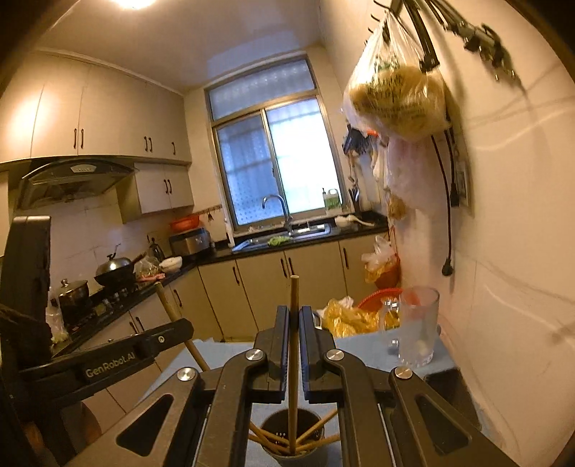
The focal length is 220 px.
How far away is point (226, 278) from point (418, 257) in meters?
1.301

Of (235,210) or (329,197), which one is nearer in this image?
(329,197)

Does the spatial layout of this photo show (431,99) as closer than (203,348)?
Yes

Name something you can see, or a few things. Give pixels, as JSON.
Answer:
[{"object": "pale wooden chopstick", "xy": [294, 298]}]

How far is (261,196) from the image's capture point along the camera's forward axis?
82.77 inches

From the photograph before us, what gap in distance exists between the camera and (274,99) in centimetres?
176.5

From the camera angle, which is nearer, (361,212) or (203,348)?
(203,348)

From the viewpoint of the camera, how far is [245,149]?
2010mm

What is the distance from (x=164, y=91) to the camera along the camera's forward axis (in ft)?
4.778

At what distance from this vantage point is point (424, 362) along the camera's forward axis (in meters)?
0.350

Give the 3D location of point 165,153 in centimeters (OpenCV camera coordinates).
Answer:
(-109.3, -87.0, 155.5)

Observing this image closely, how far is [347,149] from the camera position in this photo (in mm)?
1531

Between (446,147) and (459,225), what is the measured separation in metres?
0.199

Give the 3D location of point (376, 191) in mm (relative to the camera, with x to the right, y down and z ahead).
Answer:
(578, -423, 1383)

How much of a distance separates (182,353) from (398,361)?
577 millimetres

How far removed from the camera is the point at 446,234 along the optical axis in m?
0.532

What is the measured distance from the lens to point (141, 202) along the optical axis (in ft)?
4.507

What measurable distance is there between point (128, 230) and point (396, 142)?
196.3cm
